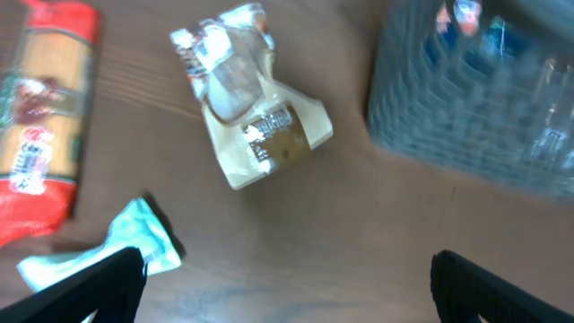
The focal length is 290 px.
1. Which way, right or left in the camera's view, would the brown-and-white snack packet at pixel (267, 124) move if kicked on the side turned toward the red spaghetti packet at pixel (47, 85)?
right
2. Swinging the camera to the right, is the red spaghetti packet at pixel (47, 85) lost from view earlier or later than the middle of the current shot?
earlier
